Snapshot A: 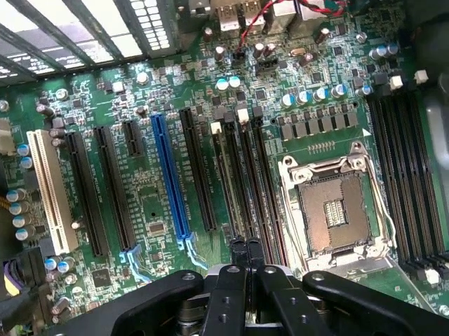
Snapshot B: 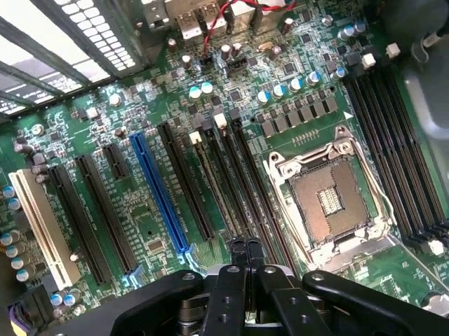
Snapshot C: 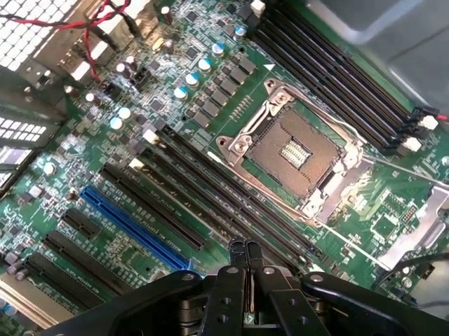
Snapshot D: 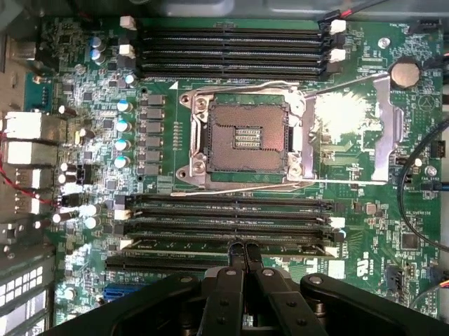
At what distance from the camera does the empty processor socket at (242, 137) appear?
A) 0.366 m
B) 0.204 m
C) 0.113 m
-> B) 0.204 m
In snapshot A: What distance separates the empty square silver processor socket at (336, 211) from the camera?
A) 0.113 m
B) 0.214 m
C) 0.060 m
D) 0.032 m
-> B) 0.214 m
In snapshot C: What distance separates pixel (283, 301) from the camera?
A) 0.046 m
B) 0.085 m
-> B) 0.085 m
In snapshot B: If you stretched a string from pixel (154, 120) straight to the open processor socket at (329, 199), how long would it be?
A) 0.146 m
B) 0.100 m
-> A) 0.146 m
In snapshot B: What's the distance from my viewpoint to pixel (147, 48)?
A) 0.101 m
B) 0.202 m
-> B) 0.202 m
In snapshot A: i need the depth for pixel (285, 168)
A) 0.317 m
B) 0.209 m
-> B) 0.209 m
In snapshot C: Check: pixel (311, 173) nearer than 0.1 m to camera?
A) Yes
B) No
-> B) No
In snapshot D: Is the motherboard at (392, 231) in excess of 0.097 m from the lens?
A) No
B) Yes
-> B) Yes
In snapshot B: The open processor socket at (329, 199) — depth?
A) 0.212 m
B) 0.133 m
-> A) 0.212 m
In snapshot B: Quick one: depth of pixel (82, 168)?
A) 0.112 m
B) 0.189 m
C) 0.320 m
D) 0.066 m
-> B) 0.189 m
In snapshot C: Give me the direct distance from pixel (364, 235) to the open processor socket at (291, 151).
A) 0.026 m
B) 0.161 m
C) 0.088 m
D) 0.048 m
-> C) 0.088 m
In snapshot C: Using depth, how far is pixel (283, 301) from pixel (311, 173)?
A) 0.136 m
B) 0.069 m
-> A) 0.136 m
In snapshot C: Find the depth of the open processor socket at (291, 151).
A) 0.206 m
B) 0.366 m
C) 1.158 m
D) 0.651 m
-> A) 0.206 m
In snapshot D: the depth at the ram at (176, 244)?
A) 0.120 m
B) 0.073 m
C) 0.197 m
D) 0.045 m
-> C) 0.197 m
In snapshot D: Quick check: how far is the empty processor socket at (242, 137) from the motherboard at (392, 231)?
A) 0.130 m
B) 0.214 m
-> A) 0.130 m
